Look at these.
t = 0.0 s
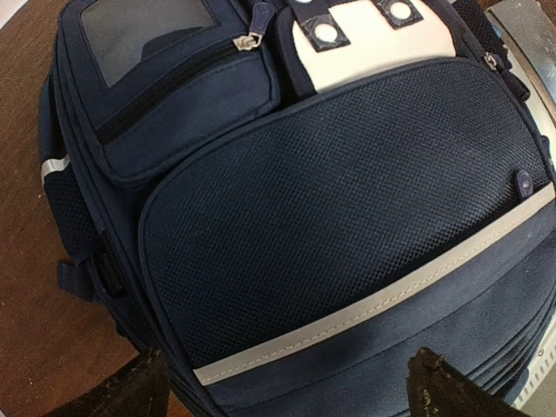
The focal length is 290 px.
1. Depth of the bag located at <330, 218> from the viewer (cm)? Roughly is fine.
13 cm.
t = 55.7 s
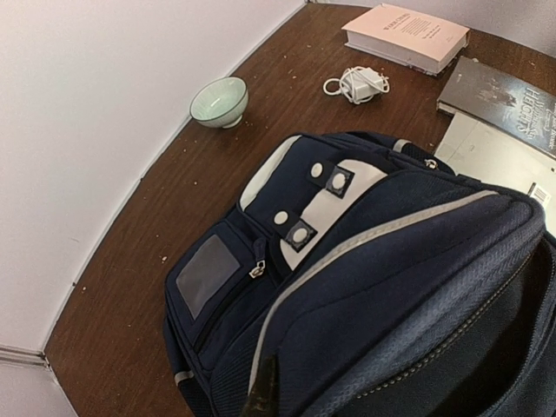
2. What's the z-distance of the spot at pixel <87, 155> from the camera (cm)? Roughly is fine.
44 cm.
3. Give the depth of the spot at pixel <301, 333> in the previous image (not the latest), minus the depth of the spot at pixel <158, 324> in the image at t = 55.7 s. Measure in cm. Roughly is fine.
-27 cm.
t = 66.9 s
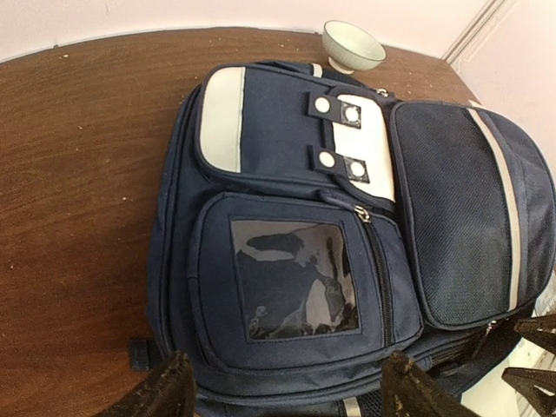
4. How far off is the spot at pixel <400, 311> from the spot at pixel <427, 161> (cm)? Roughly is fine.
14 cm.
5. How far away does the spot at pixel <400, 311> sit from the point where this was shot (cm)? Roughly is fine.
20 cm.
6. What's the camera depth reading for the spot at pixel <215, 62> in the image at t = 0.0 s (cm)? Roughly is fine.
14 cm.
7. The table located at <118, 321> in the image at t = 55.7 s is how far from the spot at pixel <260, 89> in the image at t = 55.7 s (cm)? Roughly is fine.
50 cm.
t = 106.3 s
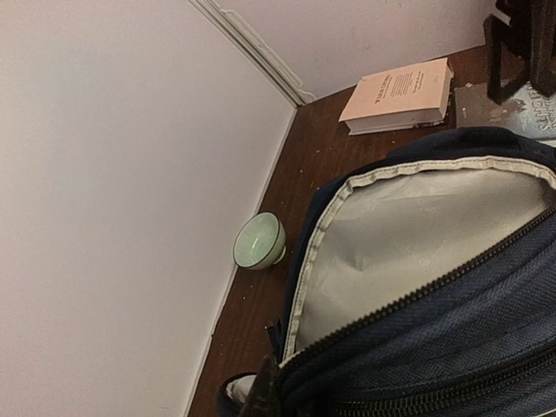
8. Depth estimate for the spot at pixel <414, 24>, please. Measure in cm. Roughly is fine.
54 cm.
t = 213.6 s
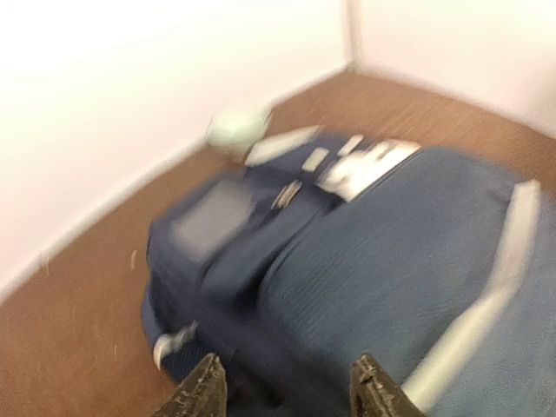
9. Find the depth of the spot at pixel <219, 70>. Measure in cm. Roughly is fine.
56 cm.
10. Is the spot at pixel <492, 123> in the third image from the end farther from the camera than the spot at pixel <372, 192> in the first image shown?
Yes.
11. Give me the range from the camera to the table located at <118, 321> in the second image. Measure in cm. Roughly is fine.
41 cm.
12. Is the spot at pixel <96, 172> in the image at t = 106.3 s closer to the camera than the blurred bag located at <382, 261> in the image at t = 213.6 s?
No.
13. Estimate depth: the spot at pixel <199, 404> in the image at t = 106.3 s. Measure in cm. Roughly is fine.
47 cm.
